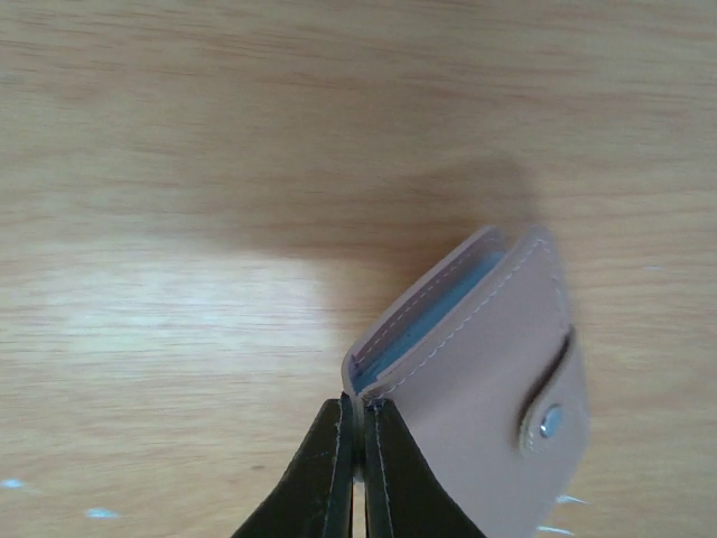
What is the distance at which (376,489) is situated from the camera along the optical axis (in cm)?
6.3

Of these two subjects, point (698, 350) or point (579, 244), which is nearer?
point (579, 244)

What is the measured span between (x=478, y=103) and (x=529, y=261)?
0.048 meters

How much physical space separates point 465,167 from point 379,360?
6.1 cm

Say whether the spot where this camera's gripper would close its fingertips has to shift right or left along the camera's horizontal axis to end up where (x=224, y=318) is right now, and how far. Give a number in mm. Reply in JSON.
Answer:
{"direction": "left", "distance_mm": 40}

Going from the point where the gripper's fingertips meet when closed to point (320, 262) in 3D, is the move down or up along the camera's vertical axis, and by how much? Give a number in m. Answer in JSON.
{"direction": "up", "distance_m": 0.035}

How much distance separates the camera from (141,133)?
110 mm

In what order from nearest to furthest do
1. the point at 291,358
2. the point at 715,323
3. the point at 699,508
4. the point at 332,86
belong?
the point at 332,86
the point at 291,358
the point at 715,323
the point at 699,508

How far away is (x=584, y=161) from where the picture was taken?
131mm

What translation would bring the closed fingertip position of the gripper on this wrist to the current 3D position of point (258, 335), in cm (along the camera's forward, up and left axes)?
(4.1, 1.2, 3.1)

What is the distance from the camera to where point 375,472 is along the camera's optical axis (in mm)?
67

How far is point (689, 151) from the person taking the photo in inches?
5.33

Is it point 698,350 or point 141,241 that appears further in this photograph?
point 698,350

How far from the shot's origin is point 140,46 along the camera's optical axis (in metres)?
0.103

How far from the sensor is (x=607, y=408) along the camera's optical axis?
0.565 ft

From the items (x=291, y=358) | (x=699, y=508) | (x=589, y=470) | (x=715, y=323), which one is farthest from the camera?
(x=699, y=508)

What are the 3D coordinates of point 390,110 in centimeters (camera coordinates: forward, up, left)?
(11.7, 4.1, -0.9)

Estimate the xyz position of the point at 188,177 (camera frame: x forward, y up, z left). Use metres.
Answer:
(0.116, 0.023, 0.044)

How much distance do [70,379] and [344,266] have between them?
0.090m

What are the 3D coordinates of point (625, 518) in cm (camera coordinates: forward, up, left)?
(20.1, -11.7, -12.5)

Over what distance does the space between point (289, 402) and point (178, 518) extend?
0.210 ft

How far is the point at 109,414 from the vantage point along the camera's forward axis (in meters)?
0.139

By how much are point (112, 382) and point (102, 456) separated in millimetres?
30

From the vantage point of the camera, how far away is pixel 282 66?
0.109 meters

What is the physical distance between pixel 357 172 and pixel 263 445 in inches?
3.90

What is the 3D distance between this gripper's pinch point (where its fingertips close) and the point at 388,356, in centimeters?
1.7

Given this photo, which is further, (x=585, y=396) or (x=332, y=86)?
(x=585, y=396)
